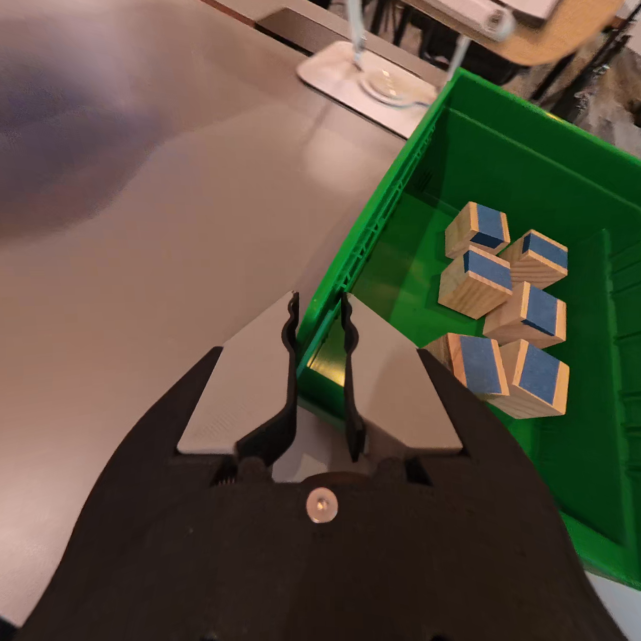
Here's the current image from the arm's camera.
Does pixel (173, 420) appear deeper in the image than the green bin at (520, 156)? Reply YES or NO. NO
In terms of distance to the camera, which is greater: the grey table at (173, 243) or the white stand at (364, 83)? That would be the white stand.
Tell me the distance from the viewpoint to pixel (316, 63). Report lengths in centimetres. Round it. Approximately 38 cm.
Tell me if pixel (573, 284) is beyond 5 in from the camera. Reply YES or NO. YES
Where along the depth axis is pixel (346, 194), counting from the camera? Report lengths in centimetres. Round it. That's 28 cm.
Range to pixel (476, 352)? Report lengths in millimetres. 185 mm from the camera.
